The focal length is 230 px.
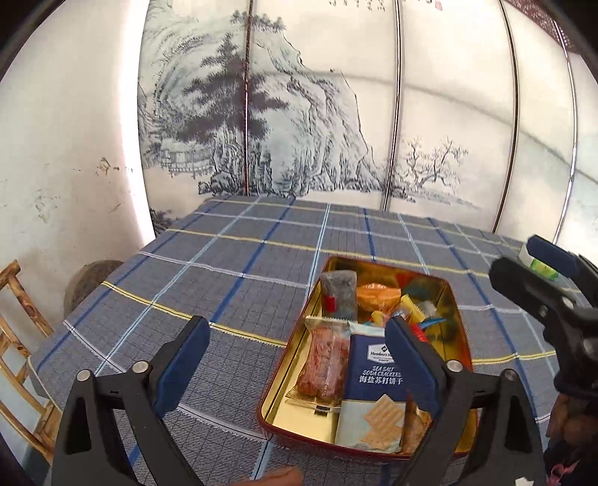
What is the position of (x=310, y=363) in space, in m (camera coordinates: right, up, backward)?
(0.011, -0.100, -0.195)

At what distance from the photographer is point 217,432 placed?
14.7cm

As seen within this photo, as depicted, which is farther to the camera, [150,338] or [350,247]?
[350,247]

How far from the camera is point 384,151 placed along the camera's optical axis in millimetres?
672

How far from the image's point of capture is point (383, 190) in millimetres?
740

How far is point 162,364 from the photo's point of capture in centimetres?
6.6

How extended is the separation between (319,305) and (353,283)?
0.048 meters

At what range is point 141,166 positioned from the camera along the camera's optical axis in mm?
765

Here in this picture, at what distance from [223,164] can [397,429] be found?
844mm

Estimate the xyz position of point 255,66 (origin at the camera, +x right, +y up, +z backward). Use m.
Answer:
(-0.136, 0.610, -0.553)

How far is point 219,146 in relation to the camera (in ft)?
2.342

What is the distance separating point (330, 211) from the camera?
0.608 m

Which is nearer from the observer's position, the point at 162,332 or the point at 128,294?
the point at 162,332

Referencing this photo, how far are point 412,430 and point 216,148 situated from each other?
2.862 ft

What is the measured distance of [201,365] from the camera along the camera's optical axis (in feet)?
0.682

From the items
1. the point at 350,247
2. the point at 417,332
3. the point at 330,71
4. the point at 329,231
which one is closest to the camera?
the point at 417,332

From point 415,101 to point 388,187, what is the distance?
1.081 feet

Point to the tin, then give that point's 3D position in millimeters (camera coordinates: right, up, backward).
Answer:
(292, 378), at (-5, -121, -203)
